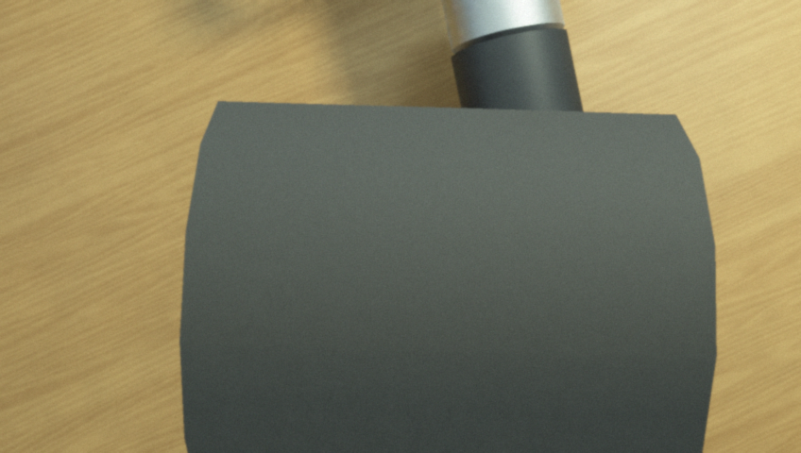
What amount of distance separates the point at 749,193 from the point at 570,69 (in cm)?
14.9

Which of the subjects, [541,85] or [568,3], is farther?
[568,3]

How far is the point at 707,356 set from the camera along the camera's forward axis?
14.5cm

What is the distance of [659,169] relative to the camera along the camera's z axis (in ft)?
0.51

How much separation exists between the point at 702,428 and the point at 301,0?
1.433 ft

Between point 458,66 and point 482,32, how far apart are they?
22mm

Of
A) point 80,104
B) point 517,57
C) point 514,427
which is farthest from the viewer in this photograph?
point 80,104

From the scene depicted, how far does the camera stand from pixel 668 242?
0.15 m

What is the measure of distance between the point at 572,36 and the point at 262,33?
173 mm

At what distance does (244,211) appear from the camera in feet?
0.49

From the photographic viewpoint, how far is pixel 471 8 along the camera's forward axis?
1.456 feet

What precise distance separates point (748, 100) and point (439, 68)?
172 mm

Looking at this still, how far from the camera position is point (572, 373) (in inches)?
5.75

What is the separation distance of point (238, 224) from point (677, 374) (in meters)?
0.07

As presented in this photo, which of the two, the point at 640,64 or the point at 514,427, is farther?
the point at 640,64

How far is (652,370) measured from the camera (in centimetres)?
14.6

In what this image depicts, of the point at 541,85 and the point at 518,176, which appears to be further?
the point at 541,85

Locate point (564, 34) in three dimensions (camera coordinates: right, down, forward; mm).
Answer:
(76, -89, 451)

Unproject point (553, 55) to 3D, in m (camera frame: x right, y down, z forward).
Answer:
(0.070, -0.078, 0.442)

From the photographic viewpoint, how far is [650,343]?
14.5cm

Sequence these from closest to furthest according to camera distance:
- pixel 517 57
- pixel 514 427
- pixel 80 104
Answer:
pixel 514 427 → pixel 517 57 → pixel 80 104

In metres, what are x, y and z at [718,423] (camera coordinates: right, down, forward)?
(0.168, 0.104, 0.515)

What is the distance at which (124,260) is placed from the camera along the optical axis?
0.52 m
